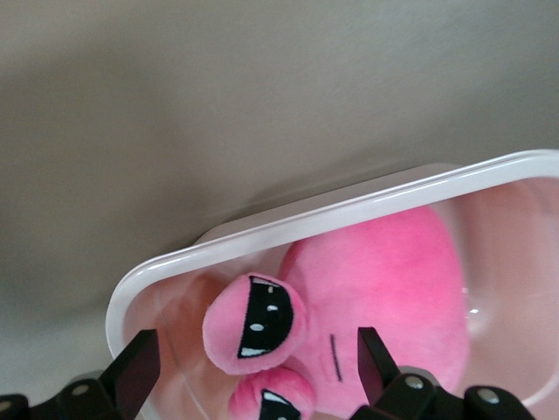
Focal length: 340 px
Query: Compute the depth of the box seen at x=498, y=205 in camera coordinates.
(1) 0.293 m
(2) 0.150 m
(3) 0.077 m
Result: 1
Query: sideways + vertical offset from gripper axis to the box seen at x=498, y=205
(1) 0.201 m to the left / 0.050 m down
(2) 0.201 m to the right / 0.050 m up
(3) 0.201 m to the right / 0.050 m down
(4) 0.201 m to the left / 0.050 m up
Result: 2
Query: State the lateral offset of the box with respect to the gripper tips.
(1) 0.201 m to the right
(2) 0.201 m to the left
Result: 1
